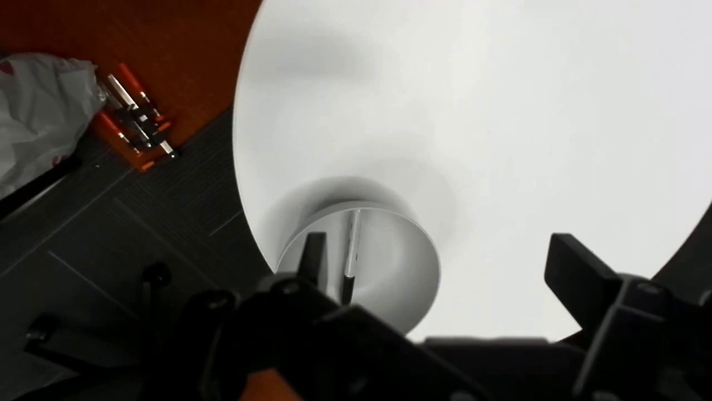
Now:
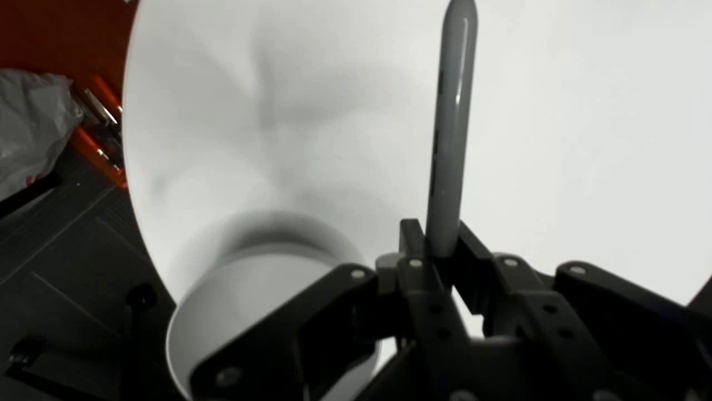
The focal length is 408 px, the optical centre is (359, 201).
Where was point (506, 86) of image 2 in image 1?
[535, 80]
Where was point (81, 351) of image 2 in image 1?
[94, 328]
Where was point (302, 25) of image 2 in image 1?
[382, 28]
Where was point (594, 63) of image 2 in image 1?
[603, 63]
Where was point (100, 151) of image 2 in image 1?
[121, 134]
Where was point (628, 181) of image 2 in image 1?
[624, 159]
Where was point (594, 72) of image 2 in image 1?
[603, 70]
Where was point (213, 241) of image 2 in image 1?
[296, 204]
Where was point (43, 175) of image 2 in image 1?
[66, 156]
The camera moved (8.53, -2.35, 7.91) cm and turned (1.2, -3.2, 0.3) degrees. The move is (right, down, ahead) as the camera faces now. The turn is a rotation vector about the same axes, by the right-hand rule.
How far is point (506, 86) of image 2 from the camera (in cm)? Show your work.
Same point in image 1: (535, 80)
Lens distortion: small
Corrected for the turn = (535, 80) rotated by (-1.2, 3.2, -0.3) degrees = (561, 85)
Disparity in x = 561 - 506 = 55 px
Pixels from centre = 561 - 359 = 202 px
Depth = (focal length · move right - pixels from centre · move ahead) / disparity = (408 · 8.53 - 202 · 7.91) / 55 = (3480.24 - 1597.82) / 55 = 1882.42 / 55 = 34.2 cm
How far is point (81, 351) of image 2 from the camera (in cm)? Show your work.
Same point in image 1: (94, 328)
Lens distortion: small
Corrected for the turn = (94, 328) rotated by (-1.2, 3.2, -0.3) degrees = (124, 334)
Disparity in x = 124 - 81 = 43 px
Pixels from centre = 124 - 359 = -235 px
Depth = (focal length · move right - pixels from centre · move ahead) / disparity = (408 · 8.53 - (-235) · 7.91) / 43 = (3480.24 - (-1858.85)) / 43 = 5339.09 / 43 = 124.2 cm
